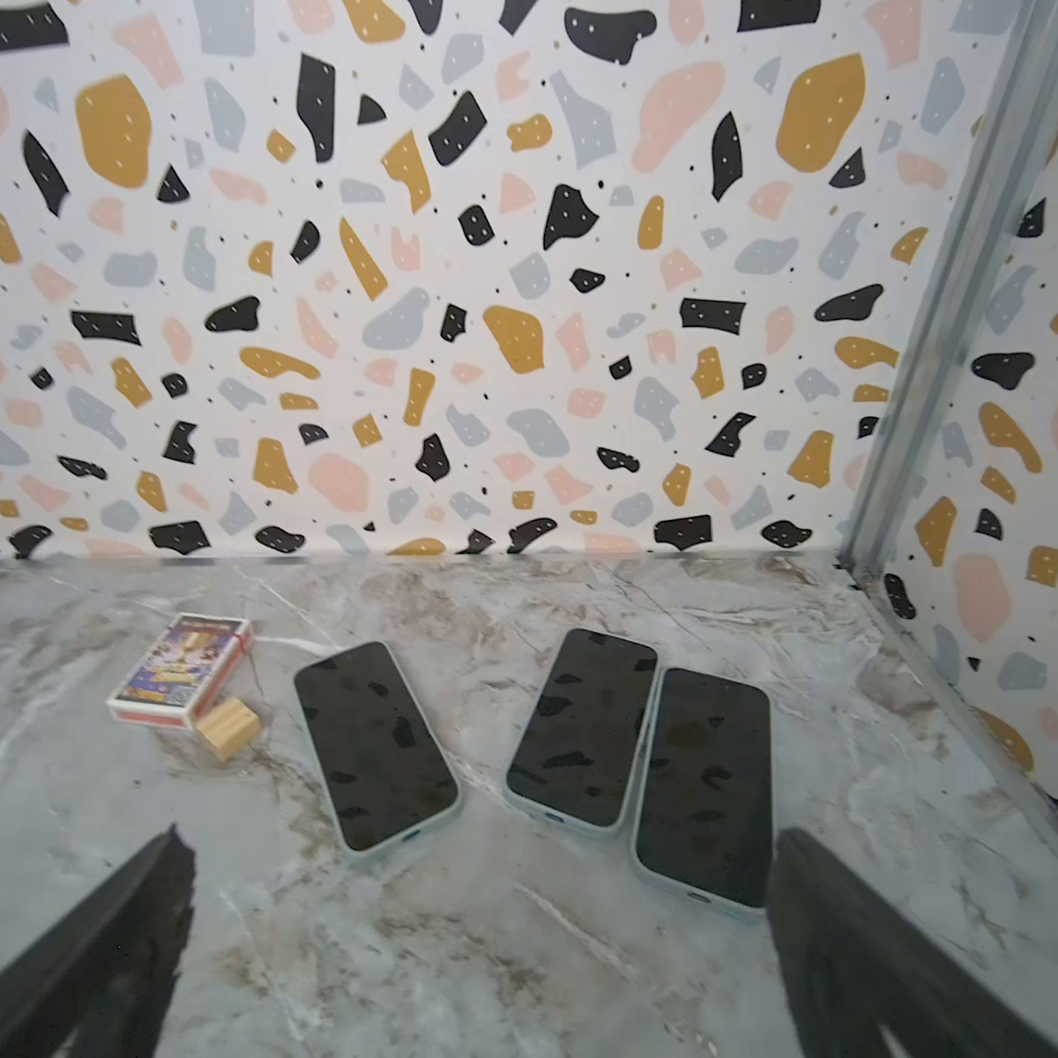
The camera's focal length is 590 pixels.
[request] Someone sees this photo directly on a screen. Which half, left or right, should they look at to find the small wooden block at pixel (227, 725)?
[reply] left
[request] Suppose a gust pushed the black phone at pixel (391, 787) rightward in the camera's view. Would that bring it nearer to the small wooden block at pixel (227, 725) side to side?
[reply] no
